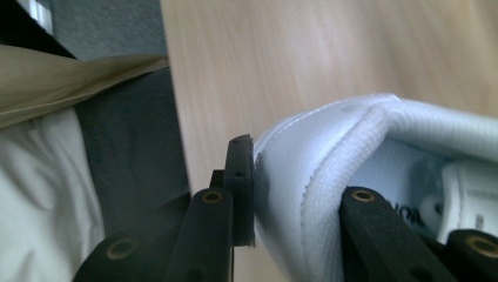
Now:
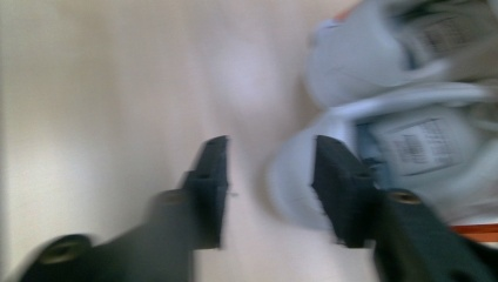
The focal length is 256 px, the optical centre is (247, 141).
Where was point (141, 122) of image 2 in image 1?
[306, 73]
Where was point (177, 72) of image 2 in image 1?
[342, 13]
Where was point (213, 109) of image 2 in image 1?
[388, 54]
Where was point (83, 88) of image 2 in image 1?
[242, 39]
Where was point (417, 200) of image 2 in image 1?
on the gripper
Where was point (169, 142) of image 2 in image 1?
[340, 94]
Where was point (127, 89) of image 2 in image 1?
[287, 37]
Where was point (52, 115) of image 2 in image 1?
[215, 69]
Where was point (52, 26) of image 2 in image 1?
out of view
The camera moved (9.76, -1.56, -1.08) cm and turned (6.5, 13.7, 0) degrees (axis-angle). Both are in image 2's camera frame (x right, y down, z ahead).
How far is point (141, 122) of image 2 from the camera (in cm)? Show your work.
In image 1: (306, 73)
Lens distortion: small
Without the rotation = (306, 73) rotated by (-6.5, -13.7, 0) degrees = (243, 105)
Shift in x = 243 - 141 = 102 px
Pixels from centre = 243 - 247 = -4 px
Depth = (focal length * move right - pixels from centre * move ahead) / shift = (256 * 9.76 - (-4) * (-1.08)) / 102 = (2498.56 - 4.32) / 102 = 2494.24 / 102 = 24.5 cm
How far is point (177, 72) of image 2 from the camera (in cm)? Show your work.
In image 1: (342, 13)
Lens distortion: small
Without the rotation = (342, 13) rotated by (-6.5, -13.7, 0) degrees = (274, 53)
Shift in x = 274 - 177 = 97 px
Pixels from centre = 274 - 247 = 27 px
Depth = (focal length * move right - pixels from centre * move ahead) / shift = (256 * 9.76 - 27 * (-1.08)) / 97 = (2498.56 - (-29.16)) / 97 = 2527.72 / 97 = 26.1 cm
